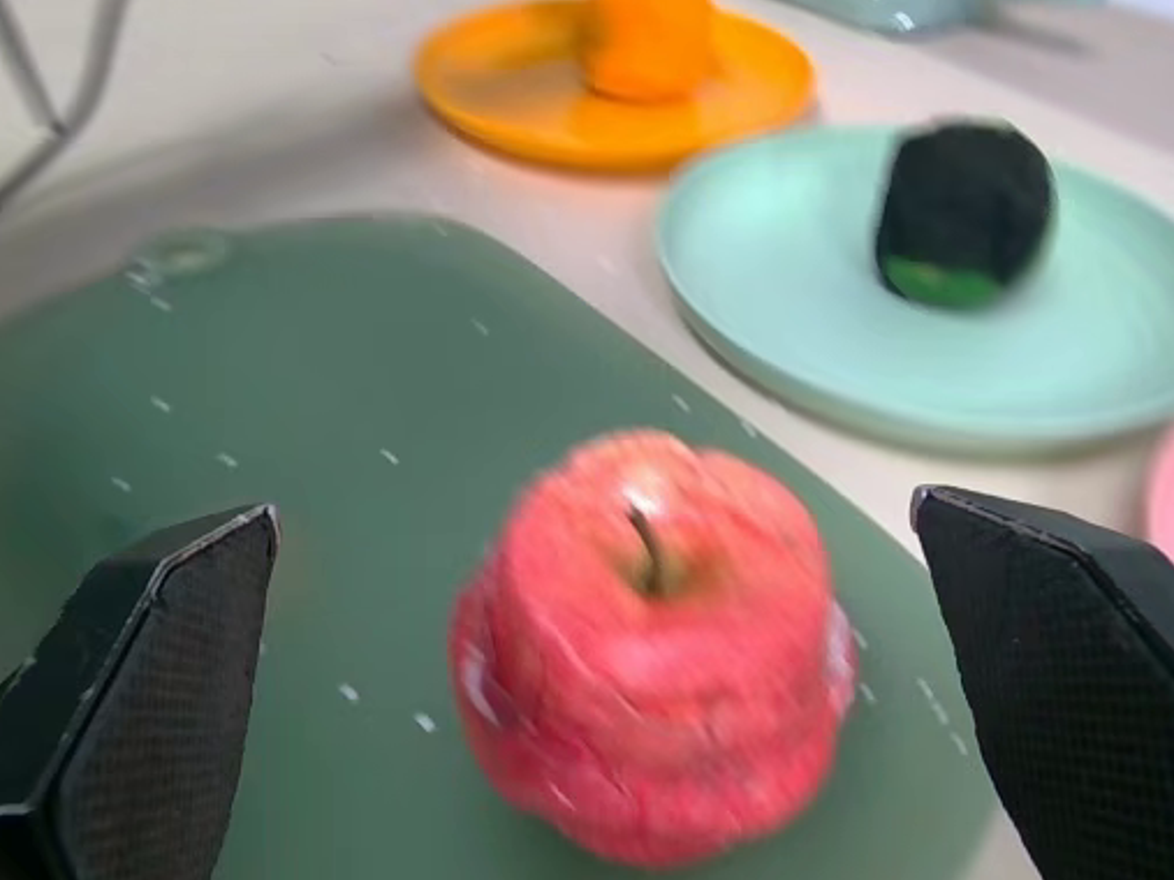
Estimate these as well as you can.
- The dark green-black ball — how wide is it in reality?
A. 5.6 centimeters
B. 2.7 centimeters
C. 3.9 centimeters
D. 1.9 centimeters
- A. 5.6 centimeters
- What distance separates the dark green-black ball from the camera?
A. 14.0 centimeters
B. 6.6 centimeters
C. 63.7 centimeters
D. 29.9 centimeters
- D. 29.9 centimeters
